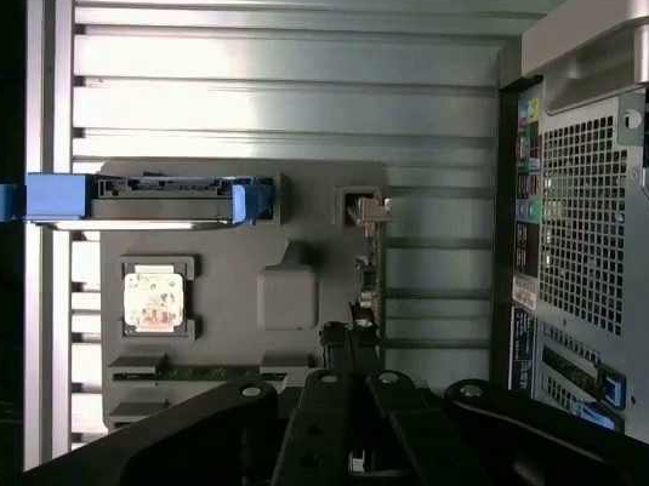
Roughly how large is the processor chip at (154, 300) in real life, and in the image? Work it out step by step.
True size ≈ 4.5 cm
Edge pixels: (154, 272), (154, 332)
Apparent size = 332 - 272 = 60 px
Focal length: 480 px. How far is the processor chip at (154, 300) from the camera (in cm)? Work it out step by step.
Depth = focal length · true size / apparent size = 480 · 4.5 / 60 = 36.0 cm
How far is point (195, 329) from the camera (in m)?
0.357
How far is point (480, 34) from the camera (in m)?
0.367
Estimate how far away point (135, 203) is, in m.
0.215
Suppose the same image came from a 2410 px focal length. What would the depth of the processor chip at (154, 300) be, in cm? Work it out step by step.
Depth = focal length · true size / apparent size = 2410 · 4.5 / 60 = 180.8 cm
